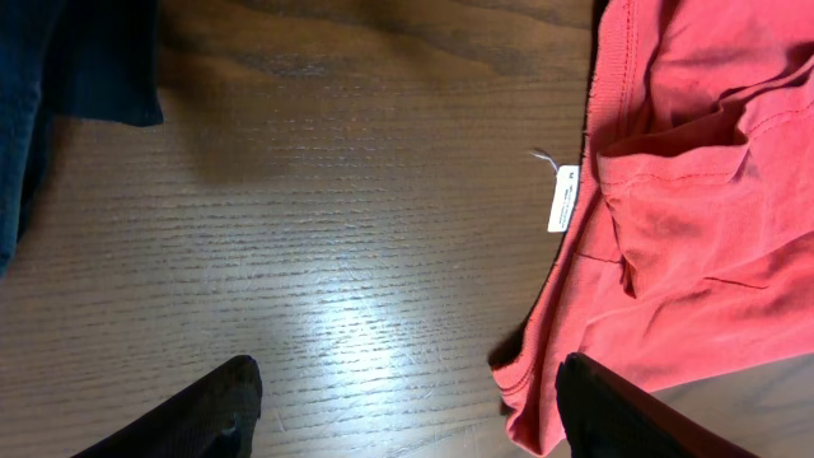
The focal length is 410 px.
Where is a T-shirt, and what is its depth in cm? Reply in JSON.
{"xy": [677, 297], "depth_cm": 23.6}
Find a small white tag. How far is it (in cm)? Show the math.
Pixel: (566, 188)
Endpoints: (558, 232), (570, 165)
Size in pixels = √((570 − 558)² + (232 − 165)²) = 68 px
True size ≈ 3.2 cm
Depth = focal length × true size ÷ size in pixels = 410 × 3.2 ÷ 68 = 19.3 cm
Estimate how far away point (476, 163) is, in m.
0.18
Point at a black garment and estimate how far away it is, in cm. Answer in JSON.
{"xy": [78, 43], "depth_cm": 10.1}
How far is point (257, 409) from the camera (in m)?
0.10
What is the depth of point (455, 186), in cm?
17.8
